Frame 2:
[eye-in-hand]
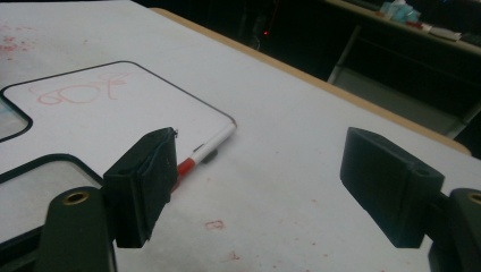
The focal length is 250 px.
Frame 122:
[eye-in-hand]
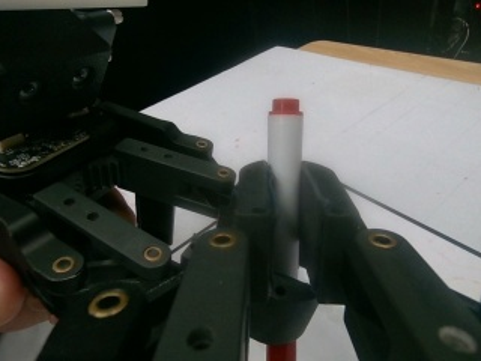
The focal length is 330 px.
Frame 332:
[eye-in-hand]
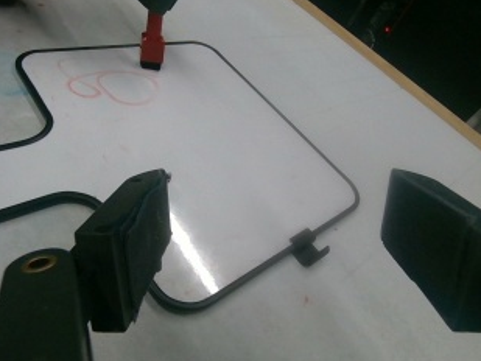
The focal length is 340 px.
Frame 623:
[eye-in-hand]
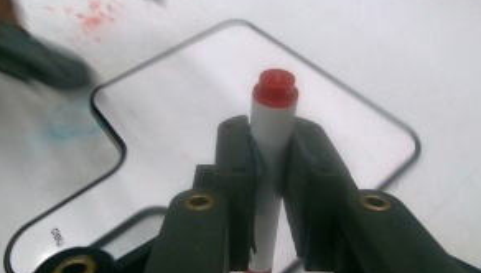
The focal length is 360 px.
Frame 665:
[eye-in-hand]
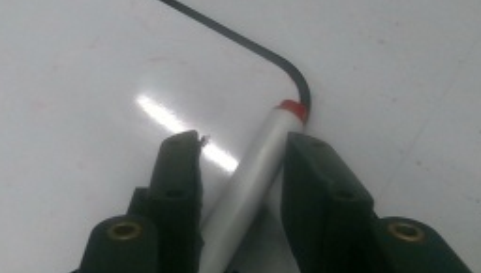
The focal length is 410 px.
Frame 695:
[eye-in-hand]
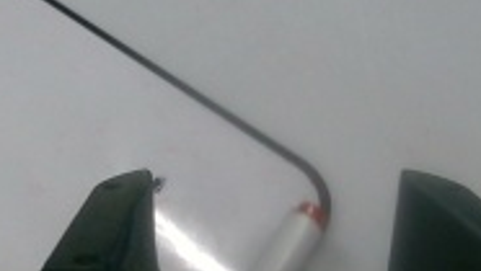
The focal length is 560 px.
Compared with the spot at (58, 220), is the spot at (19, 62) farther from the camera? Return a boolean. true
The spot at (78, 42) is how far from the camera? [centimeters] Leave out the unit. 20.4
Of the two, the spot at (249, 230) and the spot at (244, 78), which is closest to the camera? spot at (249, 230)
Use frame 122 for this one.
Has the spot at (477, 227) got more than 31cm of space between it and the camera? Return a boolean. false
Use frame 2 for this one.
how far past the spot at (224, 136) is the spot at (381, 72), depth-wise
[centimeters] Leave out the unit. 117.9
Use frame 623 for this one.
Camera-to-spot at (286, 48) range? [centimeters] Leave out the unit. 30.9
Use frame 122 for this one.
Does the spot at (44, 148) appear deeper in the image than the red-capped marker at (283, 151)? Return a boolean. true
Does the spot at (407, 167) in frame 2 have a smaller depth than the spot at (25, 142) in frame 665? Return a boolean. true
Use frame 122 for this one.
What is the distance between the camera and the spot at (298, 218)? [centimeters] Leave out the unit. 9.5
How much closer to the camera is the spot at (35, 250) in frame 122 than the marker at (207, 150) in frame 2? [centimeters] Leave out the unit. 14.4
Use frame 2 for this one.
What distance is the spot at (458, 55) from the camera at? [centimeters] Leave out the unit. 102.5
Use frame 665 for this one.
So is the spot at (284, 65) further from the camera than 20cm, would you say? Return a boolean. false
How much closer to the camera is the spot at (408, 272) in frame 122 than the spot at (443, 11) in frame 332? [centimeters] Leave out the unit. 143.2
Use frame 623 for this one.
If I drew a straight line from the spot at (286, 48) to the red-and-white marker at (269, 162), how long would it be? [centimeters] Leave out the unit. 23.2
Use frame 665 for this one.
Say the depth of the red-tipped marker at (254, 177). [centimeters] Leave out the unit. 10.1
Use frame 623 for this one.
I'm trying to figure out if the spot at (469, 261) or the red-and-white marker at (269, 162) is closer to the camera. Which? red-and-white marker at (269, 162)
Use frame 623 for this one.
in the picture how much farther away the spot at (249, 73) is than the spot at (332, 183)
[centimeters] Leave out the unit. 21.4
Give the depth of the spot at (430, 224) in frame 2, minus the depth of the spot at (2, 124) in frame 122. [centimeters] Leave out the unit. -4.9
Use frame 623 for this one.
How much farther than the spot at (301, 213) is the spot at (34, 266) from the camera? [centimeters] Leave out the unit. 11.5
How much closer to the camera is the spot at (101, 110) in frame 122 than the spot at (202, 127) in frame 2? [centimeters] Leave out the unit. 12.2
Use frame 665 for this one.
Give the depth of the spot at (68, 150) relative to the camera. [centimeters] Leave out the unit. 11.8
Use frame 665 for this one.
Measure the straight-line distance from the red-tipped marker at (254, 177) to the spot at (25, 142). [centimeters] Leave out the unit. 7.1
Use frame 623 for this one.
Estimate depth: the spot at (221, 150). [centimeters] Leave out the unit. 8.9
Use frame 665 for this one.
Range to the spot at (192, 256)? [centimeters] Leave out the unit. 7.5
